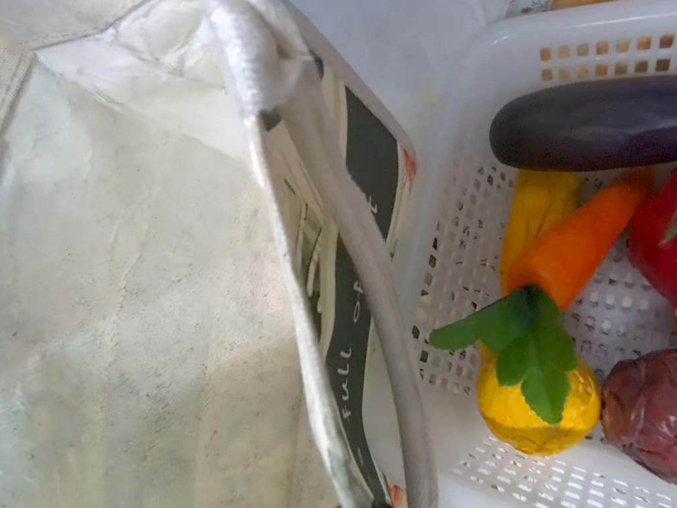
At what distance from the camera does pixel (x=48, y=86) appear? Report lengths in m.
About 0.193 meters
Work out how far pixel (x=182, y=148) is from the camera's viewpoint. Report lengths in m.
About 0.225 meters
Which one is farther, camera-wise: pixel (x=582, y=420) or pixel (x=353, y=503)?
Pixel (x=582, y=420)
how far away is pixel (x=648, y=383) from the camera in this shot
Report lengths in m.
About 0.209 meters
what depth is pixel (x=662, y=483) at
Report lengths in m.
About 0.225 meters
Estimate how far from the lens pixel (x=580, y=245) is. Report lengths in m.
About 0.242 meters
How far from pixel (x=648, y=383) is pixel (x=353, y=503)? Report lengths in m.
About 0.201 meters
